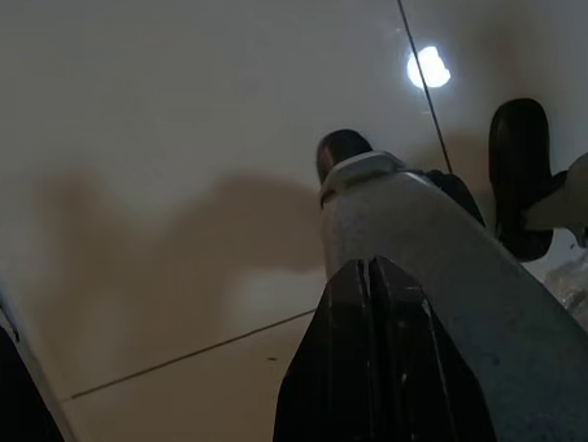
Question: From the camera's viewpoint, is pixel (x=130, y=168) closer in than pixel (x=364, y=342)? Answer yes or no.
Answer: No

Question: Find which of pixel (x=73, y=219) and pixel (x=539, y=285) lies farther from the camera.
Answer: Pixel (x=73, y=219)

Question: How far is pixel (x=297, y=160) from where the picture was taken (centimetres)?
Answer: 61.0 cm

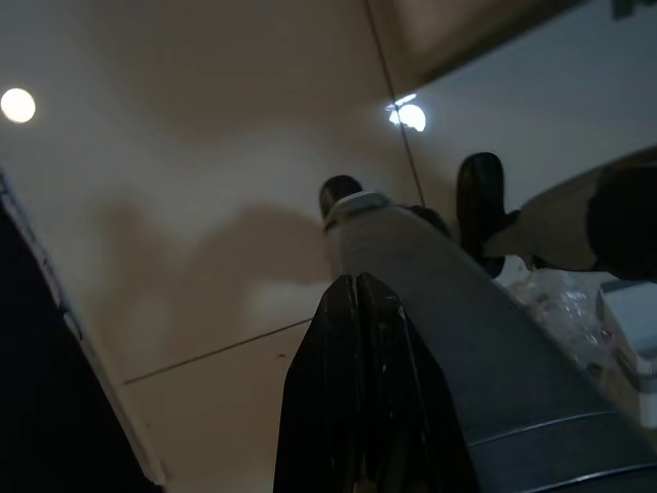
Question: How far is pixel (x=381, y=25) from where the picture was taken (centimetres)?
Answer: 58.2 cm

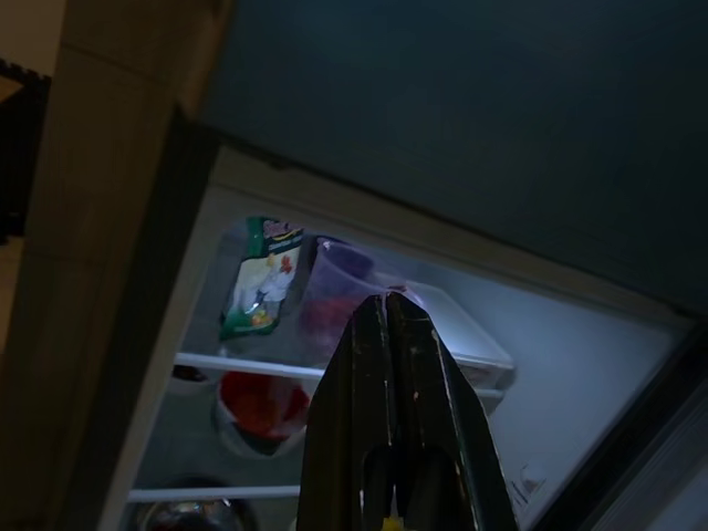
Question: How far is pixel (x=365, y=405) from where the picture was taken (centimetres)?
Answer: 7.0 cm

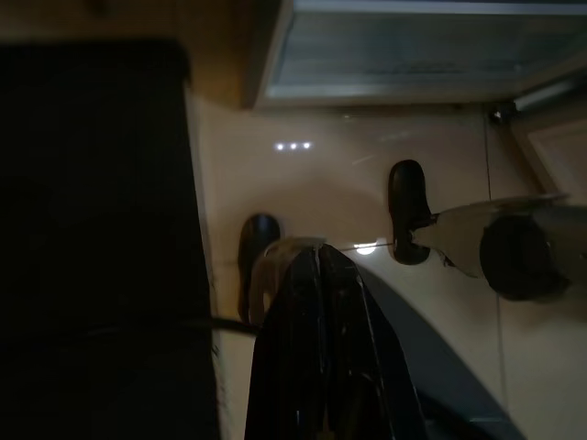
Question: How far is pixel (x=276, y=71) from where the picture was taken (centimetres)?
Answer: 48.8 cm

